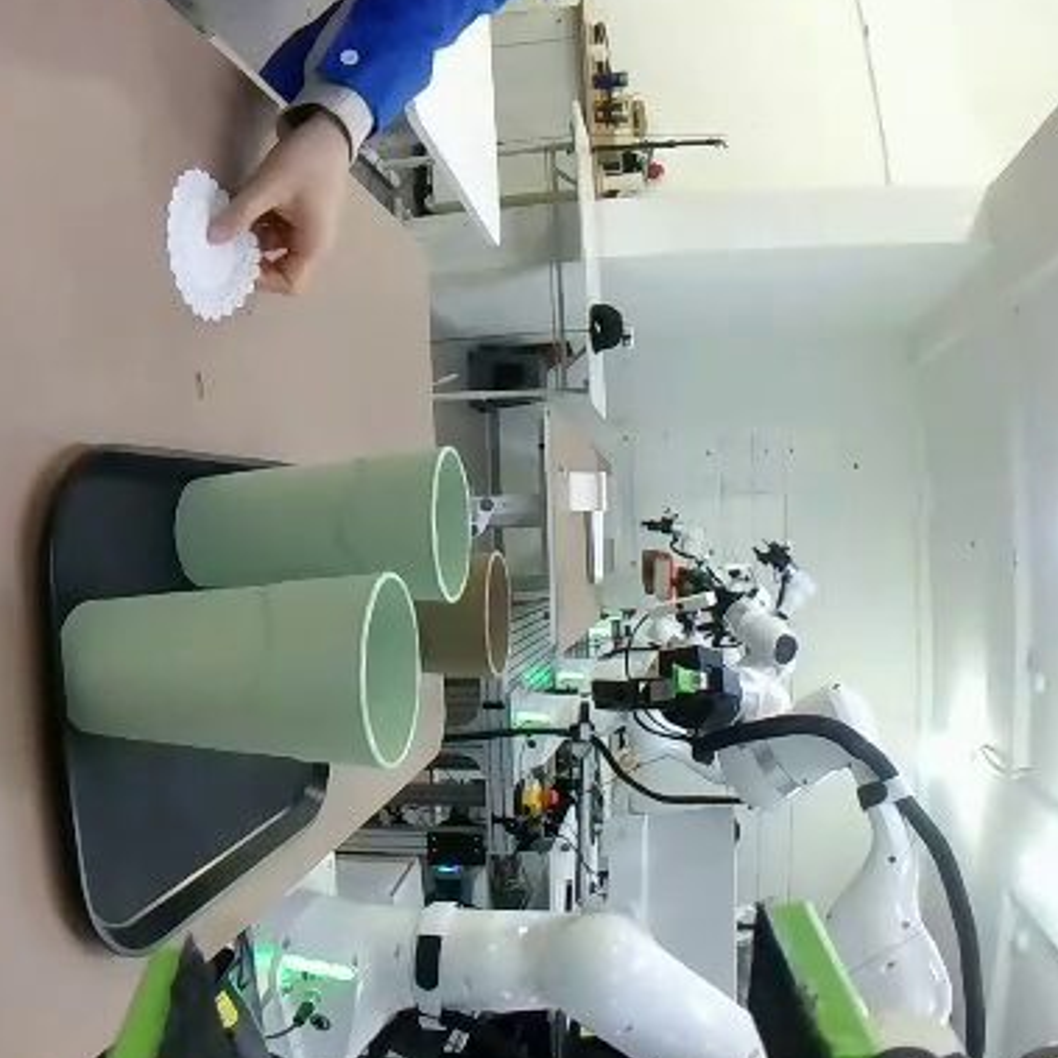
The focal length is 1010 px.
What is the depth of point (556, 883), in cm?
253.7
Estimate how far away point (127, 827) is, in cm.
49.8
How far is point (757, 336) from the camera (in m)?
4.93
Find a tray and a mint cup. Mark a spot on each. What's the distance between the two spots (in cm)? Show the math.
Tray: at (166, 824), depth ~ 53.6 cm
Mint cup: at (297, 671), depth ~ 40.7 cm
Offset in the image plane ~ 14.5 cm
Depth offset = 53.6 - 40.7 = 12.9 cm
Straight-line distance = sqrt(offset in the image plane**2 + depth offset**2) = sqrt(14.5**2 + 12.9**2) = 19.4 cm
